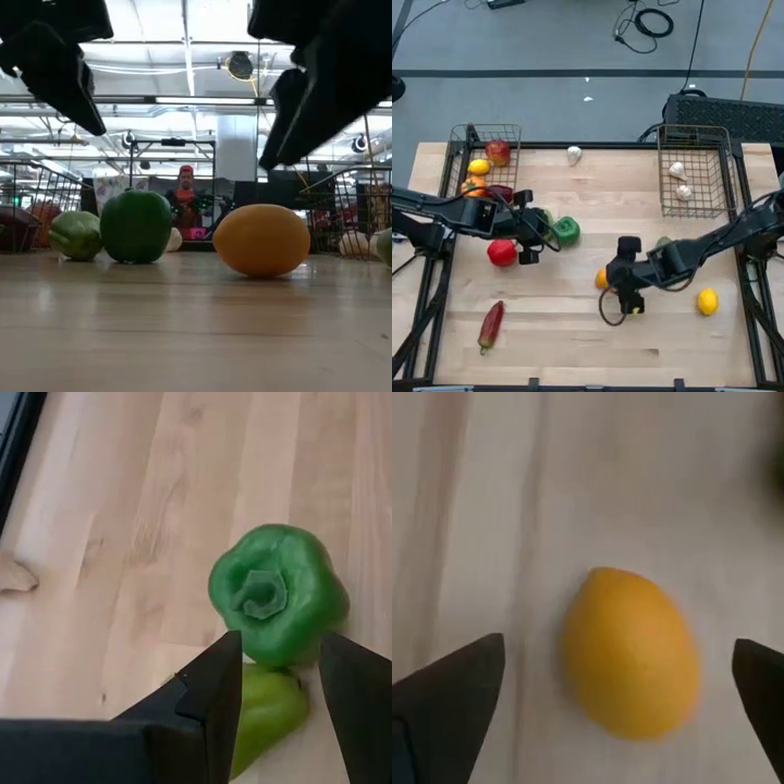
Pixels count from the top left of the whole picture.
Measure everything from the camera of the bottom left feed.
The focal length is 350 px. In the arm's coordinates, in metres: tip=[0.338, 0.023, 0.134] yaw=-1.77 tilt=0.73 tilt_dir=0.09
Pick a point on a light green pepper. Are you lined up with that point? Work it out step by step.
Light green pepper: at (268, 708)
Going straight down, the gripper lands at: (317, 687)
Offset right in the picture ~ -0.026 m
Offset up in the picture ~ -0.013 m
Picture right, in the arm's axes = (cos(yaw), sin(yaw)) = (cos(-1.77), sin(-1.77)) = (-0.198, -0.980)
Picture up, in the arm's axes = (-sin(yaw), cos(yaw)) = (0.980, -0.198)
Move = offset right * picture right + offset up * picture up = -0.026 * (-0.198, -0.980) + (-0.013) * (0.980, -0.198) = (-0.008, 0.028) m
New position = tip + move = (0.338, 0.023) + (-0.008, 0.028) = (0.330, 0.051) m
Distance to move = sqrt((-0.008)**2 + 0.028**2) = 0.029 m
Lined up (within 0.02 m)? 0.029 >= 0.02, so no
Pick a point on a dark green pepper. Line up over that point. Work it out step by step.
Dark green pepper: at (276, 594)
Going straight down, the gripper lands at: (317, 687)
Offset right in the picture ~ -0.012 m
Offset up in the picture ~ 0.043 m
Picture right, in the arm's axes = (cos(yaw), sin(yaw)) = (cos(-1.77), sin(-1.77)) = (-0.198, -0.980)
Picture up, in the arm's axes = (-sin(yaw), cos(yaw)) = (0.980, -0.198)
Move = offset right * picture right + offset up * picture up = -0.012 * (-0.198, -0.980) + 0.043 * (0.980, -0.198) = (0.045, 0.003) m
New position = tip + move = (0.338, 0.023) + (0.045, 0.003) = (0.383, 0.026) m
Distance to move = sqrt(0.045**2 + 0.003**2) = 0.045 m
Lined up before the move (within 0.02 m)? 0.045 >= 0.02, so no
